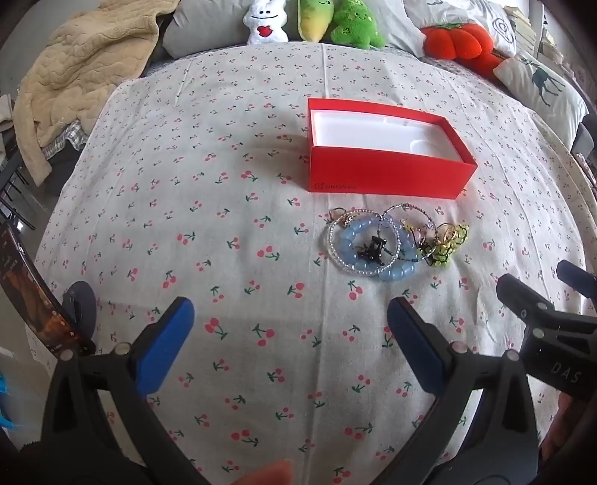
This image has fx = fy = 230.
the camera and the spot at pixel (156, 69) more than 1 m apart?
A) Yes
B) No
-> B
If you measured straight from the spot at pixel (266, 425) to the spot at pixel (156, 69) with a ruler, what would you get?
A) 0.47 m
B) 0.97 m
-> B
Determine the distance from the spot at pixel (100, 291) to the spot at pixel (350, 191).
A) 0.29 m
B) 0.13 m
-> A
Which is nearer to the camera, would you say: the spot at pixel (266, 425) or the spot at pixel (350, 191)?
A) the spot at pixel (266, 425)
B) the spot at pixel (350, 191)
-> A
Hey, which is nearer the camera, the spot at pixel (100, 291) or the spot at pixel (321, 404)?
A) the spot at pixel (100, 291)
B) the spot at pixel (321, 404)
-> B
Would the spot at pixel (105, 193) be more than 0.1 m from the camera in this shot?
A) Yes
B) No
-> A
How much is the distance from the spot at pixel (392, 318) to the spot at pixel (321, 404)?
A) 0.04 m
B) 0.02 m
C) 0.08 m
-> C
